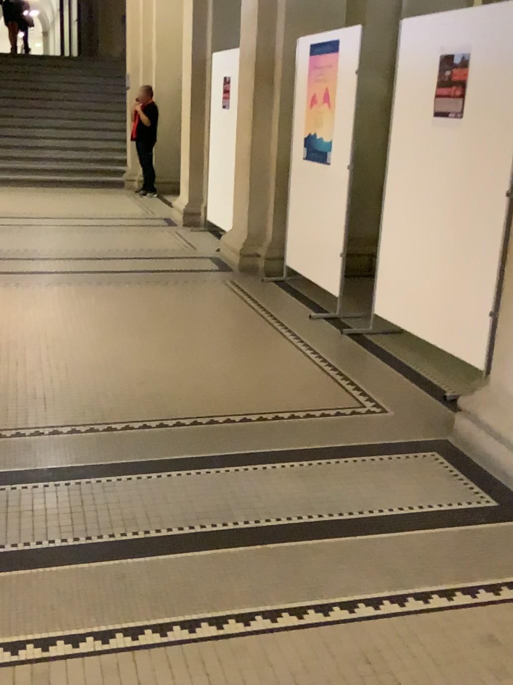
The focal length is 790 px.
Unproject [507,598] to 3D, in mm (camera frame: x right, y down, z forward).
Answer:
(760, 776, 2460)

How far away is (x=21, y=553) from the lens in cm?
252

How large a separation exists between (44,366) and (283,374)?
51.1 inches

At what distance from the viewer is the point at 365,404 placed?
3942 mm

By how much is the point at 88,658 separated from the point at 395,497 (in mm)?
1409

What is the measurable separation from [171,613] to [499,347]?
1848 mm

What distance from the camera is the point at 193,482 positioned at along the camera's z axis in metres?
3.12

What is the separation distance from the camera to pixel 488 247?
160 inches

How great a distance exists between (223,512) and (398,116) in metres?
2.92

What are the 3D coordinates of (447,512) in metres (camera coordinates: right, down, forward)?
(0.70, 0.63, 2.98)

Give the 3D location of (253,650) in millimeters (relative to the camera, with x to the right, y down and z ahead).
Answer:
(-10, 830, 2156)

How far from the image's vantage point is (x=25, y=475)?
3.07 meters

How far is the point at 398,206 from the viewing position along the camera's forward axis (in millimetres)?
4894

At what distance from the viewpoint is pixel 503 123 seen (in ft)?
12.9

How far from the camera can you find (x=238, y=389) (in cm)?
408

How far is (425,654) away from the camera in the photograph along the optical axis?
2.20 meters
